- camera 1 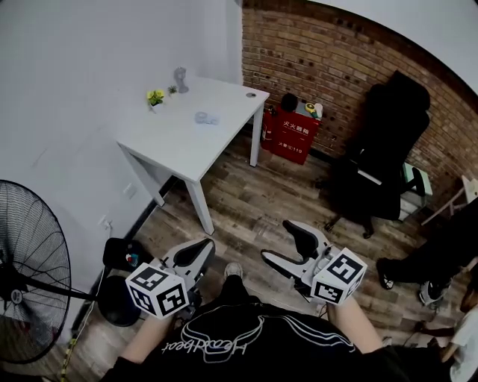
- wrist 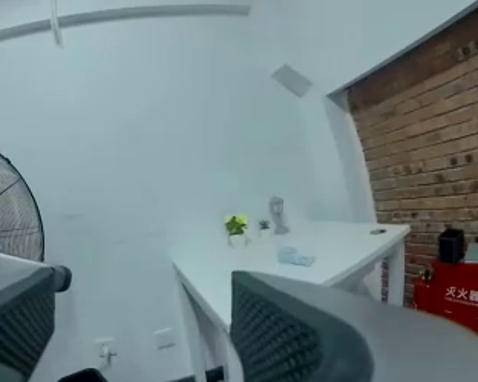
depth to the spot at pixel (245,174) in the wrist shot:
125.3 centimeters
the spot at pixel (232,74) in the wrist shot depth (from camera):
125.2 centimeters
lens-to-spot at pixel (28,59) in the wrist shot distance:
69.7 centimeters
